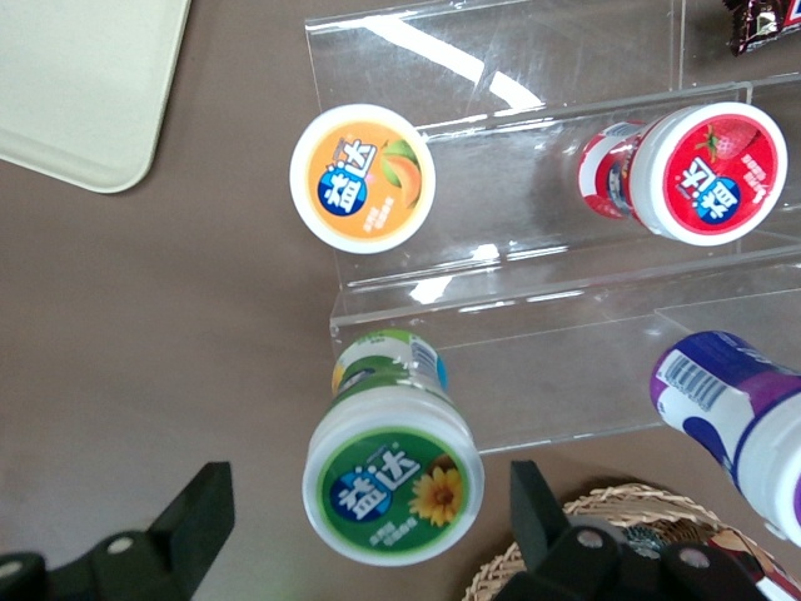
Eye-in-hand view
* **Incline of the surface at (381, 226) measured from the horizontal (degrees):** 5
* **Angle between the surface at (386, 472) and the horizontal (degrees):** 2
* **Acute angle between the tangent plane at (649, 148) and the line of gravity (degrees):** 3
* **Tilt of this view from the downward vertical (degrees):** 14
